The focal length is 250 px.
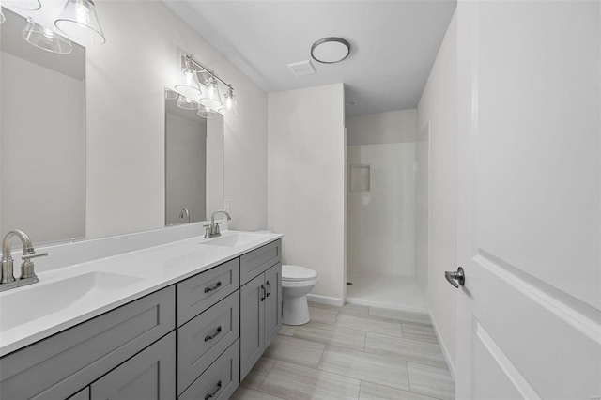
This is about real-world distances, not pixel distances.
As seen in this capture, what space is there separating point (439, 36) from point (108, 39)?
219cm

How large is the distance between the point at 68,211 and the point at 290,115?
2266mm

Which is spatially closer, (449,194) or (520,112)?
(520,112)

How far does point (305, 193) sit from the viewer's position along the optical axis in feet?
9.41

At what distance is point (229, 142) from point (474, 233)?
2.03 metres

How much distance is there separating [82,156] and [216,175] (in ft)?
3.22

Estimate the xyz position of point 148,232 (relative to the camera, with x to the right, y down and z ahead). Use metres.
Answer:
(-0.91, 0.20, 1.49)

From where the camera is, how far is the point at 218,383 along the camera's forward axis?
1233mm

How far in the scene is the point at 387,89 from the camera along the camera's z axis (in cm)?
287

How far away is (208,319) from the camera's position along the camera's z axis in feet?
3.80

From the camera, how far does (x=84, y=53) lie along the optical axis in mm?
1192

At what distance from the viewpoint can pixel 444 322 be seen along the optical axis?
1.89m

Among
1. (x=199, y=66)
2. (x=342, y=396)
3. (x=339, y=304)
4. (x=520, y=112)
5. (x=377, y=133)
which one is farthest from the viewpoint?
(x=377, y=133)

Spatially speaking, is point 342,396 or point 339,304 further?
point 339,304

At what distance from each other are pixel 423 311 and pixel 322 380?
1.47m

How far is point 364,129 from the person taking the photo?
12.5ft

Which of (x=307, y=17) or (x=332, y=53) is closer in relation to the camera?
(x=307, y=17)

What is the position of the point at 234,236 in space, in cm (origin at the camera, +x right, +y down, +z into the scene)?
(-53, 29, 197)

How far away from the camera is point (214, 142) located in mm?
2078

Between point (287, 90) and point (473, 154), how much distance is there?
98.9 inches

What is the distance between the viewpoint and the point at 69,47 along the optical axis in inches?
44.7

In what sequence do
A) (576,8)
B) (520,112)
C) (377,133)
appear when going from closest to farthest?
(576,8) < (520,112) < (377,133)

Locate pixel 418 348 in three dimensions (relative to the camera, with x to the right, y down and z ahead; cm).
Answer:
(94, 119, 198)
